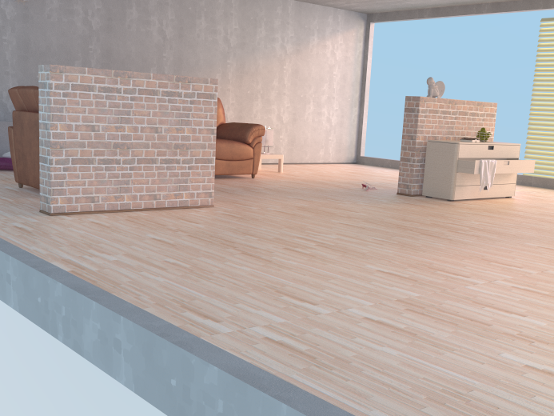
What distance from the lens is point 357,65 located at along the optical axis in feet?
39.2

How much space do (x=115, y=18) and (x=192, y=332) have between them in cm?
728

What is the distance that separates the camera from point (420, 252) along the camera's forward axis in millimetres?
4486

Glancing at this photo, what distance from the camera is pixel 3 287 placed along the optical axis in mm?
3238

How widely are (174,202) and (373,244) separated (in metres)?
1.85

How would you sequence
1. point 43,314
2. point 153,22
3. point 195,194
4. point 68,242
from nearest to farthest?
point 43,314 → point 68,242 → point 195,194 → point 153,22

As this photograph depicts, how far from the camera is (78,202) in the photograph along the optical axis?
524cm

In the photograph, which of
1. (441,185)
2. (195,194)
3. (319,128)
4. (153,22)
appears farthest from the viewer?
(319,128)

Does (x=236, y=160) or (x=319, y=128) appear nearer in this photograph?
(x=236, y=160)

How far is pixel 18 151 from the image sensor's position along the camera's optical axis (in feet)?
20.9

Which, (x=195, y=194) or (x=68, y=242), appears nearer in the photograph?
(x=68, y=242)

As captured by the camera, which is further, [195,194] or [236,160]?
[236,160]

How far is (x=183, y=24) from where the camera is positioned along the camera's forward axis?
9753 millimetres

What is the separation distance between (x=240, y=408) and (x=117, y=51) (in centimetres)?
801

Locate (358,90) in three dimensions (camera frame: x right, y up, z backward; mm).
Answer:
(1371, 1976, -12028)

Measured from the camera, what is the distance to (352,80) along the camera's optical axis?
11906 mm

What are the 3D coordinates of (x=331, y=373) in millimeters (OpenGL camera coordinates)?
(178, -542, -2299)

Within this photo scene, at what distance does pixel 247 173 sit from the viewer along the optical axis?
859 cm

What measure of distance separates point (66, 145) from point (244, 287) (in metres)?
2.37

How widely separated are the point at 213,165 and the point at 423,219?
181 cm

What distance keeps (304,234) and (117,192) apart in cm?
152

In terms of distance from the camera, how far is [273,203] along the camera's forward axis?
254 inches

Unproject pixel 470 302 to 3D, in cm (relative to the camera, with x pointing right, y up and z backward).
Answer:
(91, -44, -330)
